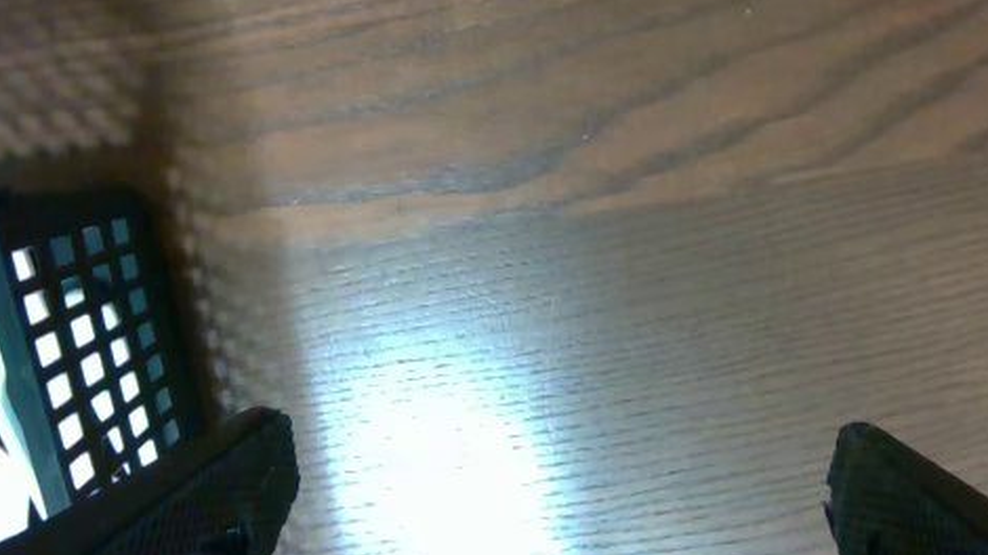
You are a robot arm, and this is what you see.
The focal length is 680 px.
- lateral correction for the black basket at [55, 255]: 5.8 in left
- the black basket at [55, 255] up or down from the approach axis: down
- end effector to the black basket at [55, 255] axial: 4.1 in
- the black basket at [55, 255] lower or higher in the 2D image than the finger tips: higher
